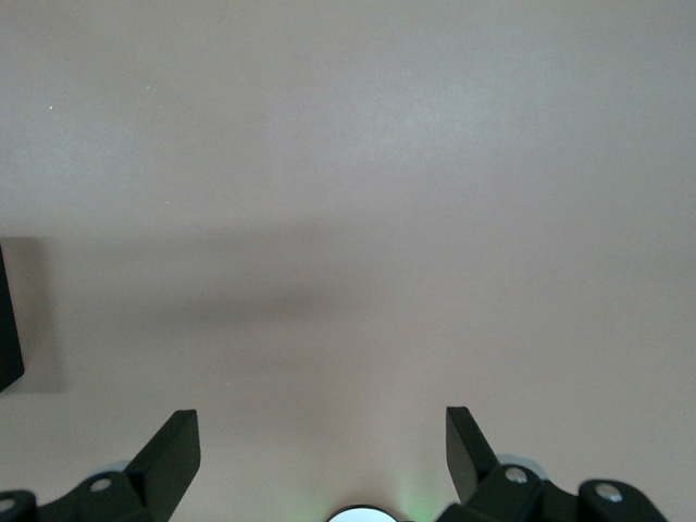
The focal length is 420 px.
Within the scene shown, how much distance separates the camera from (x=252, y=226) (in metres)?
0.60

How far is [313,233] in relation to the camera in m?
0.60

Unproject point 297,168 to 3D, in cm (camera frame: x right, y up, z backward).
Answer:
(-7.4, 13.2, -58.5)

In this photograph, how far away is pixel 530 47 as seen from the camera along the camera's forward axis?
544 mm

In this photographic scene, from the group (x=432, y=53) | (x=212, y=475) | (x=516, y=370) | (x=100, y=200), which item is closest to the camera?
(x=432, y=53)

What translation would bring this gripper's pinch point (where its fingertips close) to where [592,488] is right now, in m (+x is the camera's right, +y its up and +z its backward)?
(0.068, 0.007, 0.066)

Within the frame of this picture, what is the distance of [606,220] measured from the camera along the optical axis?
59.1 centimetres

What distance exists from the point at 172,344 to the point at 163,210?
20.6cm

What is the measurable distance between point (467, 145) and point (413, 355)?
315 millimetres

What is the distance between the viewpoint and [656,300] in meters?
0.61

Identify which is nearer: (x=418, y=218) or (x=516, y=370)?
(x=418, y=218)

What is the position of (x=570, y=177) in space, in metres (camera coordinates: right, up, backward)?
(0.304, 0.118, -0.580)

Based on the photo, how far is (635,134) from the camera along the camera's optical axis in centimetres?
56.5

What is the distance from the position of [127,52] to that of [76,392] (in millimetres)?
520

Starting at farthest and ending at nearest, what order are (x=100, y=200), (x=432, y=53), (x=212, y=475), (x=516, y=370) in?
(x=212, y=475) > (x=516, y=370) > (x=100, y=200) > (x=432, y=53)

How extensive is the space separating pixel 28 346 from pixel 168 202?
33.0 cm

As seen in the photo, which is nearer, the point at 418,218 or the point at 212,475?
the point at 418,218

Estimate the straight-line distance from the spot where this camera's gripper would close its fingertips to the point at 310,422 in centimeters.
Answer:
54.7

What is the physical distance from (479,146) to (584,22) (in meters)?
0.20

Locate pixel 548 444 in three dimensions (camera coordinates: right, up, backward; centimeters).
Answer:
(31.8, -29.2, -67.1)

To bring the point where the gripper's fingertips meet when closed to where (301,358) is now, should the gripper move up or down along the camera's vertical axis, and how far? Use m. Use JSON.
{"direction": "down", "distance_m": 0.087}

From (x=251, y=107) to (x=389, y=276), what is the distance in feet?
1.00

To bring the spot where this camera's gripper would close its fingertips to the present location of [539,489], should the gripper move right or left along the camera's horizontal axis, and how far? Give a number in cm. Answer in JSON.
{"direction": "right", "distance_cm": 5.6}

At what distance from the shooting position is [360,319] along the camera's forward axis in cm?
63.1

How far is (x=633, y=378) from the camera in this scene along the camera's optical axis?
0.64 meters

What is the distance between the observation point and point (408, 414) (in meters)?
0.67
